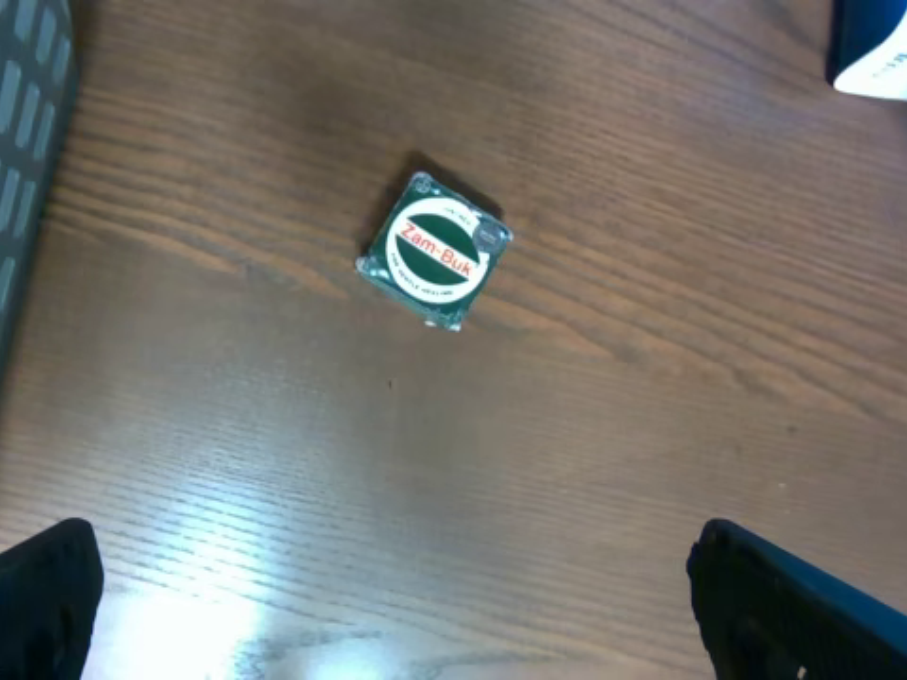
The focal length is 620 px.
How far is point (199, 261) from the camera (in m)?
0.330
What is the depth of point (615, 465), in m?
0.365
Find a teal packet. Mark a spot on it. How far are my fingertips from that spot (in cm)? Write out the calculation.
Where the fingertips would meet: at (383, 558), depth ~ 9.5 cm
Teal packet: at (429, 261), depth ~ 32.3 cm
Forward = object depth - fingertip depth = 32.3 - 9.5 = 22.8 cm
Right of the fingertips ~ 2.2 cm
Down from the fingertips ~ -7.6 cm
Straight-line distance = sqrt(forward**2 + right**2 + down**2) = sqrt(22.8**2 + 2.2**2 + (-7.6)**2) = 24.1 cm
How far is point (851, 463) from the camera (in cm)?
38.7
